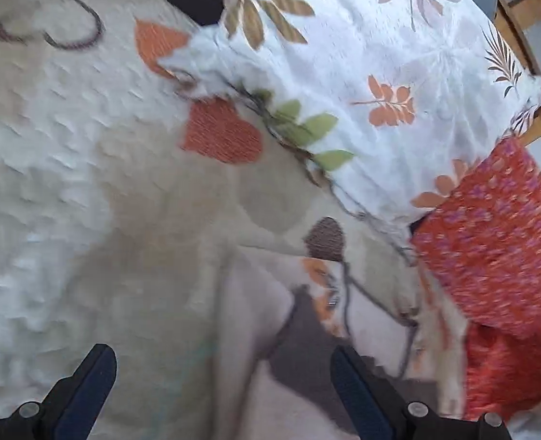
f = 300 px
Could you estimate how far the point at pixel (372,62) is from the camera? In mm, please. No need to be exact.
Roughly 291mm.
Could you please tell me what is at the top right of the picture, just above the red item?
It is a white cloth printed with orange and green leaves and flowers.
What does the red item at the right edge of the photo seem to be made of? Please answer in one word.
Fabric
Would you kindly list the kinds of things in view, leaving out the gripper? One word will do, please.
Fabrics
